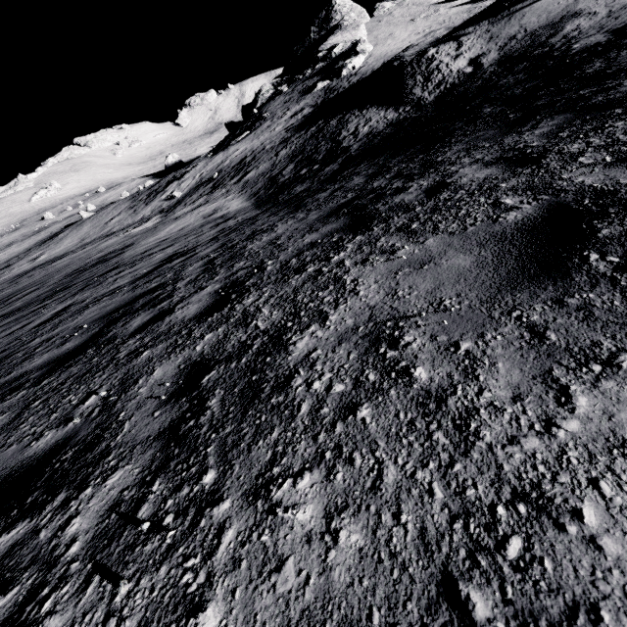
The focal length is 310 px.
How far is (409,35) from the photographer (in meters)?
40.6

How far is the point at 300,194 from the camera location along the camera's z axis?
1112 centimetres

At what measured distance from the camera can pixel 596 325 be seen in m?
1.42

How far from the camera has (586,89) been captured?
604 cm

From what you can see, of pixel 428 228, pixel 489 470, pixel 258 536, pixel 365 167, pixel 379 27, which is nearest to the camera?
pixel 489 470

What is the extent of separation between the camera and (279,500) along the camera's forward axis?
49.0 inches

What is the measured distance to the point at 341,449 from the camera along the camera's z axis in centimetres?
134

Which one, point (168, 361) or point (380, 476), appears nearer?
point (380, 476)

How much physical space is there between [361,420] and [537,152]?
4.50 m

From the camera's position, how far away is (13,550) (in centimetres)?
152

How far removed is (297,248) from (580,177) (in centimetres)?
310

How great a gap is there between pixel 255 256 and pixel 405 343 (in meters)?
3.70

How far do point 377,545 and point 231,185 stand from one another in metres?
24.1

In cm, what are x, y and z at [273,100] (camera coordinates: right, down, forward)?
(-619, -3326, 4894)

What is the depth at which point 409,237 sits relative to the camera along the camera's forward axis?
312cm

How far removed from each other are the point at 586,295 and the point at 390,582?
1.61 metres

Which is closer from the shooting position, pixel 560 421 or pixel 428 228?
pixel 560 421

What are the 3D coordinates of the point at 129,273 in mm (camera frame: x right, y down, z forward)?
(-5232, -1130, 8930)

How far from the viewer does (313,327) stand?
2295 mm

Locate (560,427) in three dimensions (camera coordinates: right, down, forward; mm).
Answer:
(870, 401, 1103)

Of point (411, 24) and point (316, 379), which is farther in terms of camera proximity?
point (411, 24)

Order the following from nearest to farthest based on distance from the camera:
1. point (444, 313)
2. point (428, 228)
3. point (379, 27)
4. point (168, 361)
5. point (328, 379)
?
1. point (328, 379)
2. point (444, 313)
3. point (168, 361)
4. point (428, 228)
5. point (379, 27)

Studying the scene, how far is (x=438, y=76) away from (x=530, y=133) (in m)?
16.2
